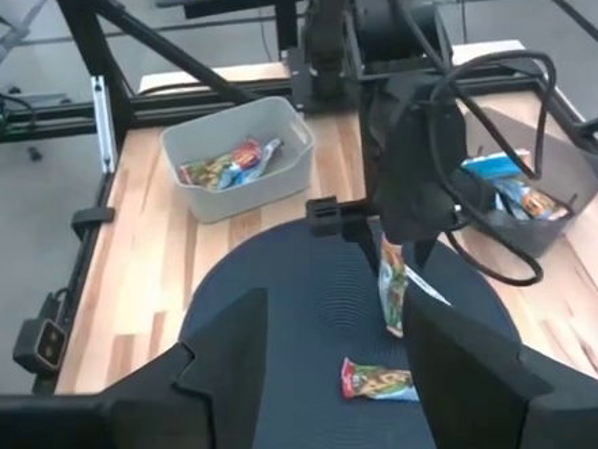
- distance from camera to the surface at (570, 29): 267 centimeters.
- nearer of the surface at (502, 77) and the surface at (14, 75): The surface at (502, 77).
- nearer the camera, the surface at (309, 269) or the surface at (256, 59): The surface at (309, 269).
- the surface at (354, 326) depth: 50 centimeters.
- camera range to the surface at (274, 430): 43 centimeters.
- estimated 3D distance, the surface at (502, 77) to the surface at (274, 430): 71 centimeters.
